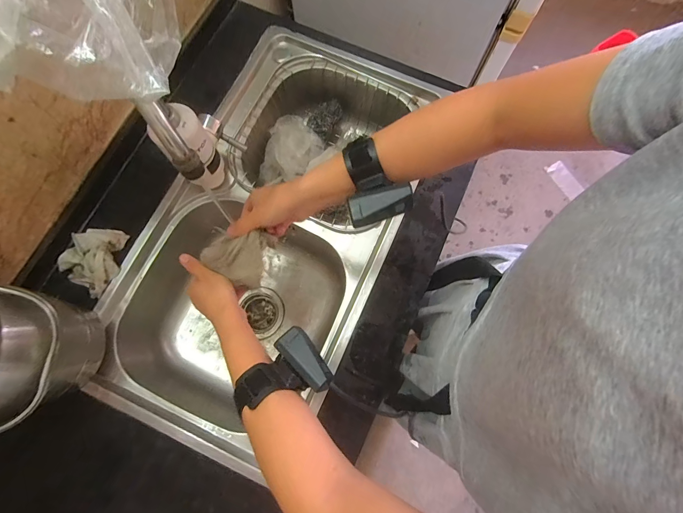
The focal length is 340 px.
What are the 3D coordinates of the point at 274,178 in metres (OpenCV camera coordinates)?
(-0.144, -0.168, 0.720)

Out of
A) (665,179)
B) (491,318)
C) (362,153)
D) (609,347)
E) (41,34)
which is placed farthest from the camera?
(362,153)

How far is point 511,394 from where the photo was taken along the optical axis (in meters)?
0.217

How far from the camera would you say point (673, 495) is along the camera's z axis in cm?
13.1

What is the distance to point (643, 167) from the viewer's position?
0.676 ft

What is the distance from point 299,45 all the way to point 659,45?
2.084ft

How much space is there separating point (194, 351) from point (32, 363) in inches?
11.69

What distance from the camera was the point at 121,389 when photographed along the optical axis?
0.520m

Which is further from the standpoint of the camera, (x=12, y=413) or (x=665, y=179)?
(x=12, y=413)

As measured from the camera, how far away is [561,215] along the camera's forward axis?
0.873ft

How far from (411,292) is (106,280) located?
1.635 feet

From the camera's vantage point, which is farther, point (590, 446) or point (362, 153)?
point (362, 153)

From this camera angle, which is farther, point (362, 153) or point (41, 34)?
point (362, 153)

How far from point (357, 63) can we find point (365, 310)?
492mm

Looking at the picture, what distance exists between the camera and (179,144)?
1.026ft

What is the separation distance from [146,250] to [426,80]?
624 mm

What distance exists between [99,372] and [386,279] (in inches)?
19.29

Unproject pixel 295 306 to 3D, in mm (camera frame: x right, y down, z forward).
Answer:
(-99, 106, 724)

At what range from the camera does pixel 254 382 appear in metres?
0.320

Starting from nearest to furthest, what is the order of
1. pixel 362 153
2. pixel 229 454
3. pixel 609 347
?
pixel 609 347 → pixel 362 153 → pixel 229 454

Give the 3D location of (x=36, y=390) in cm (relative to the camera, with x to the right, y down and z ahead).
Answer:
(-37.6, 16.5, 41.3)

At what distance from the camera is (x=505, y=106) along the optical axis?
29.4 cm

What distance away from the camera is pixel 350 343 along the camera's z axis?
53.6 centimetres
